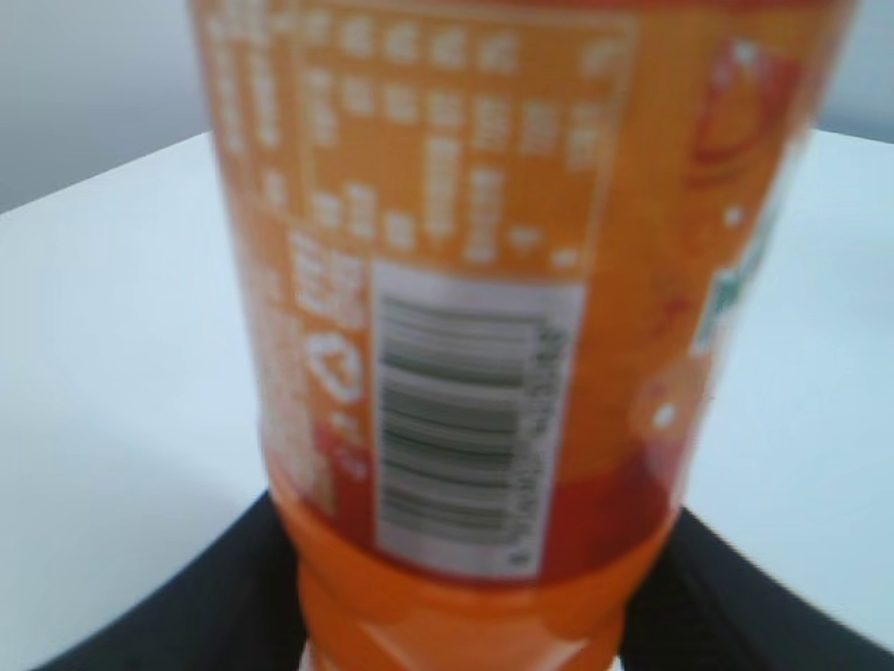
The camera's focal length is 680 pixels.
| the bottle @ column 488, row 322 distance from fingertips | 0.076 m |
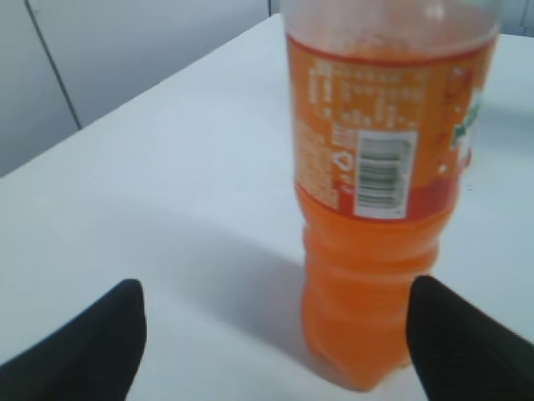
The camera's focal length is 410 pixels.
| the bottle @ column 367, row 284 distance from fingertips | 0.058 m |
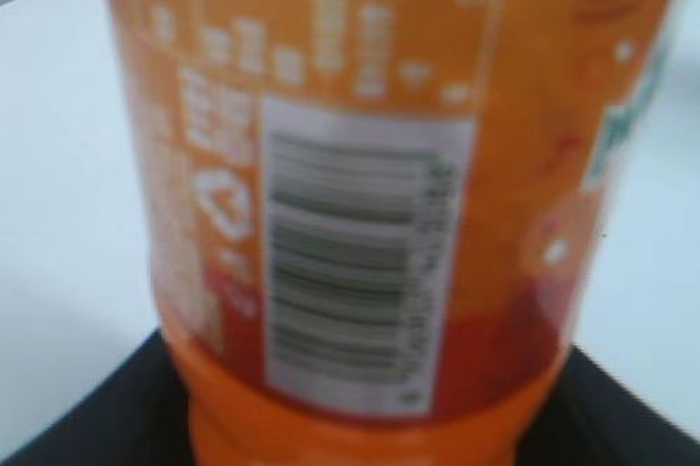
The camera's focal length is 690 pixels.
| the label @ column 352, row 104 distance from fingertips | 0.079 m |
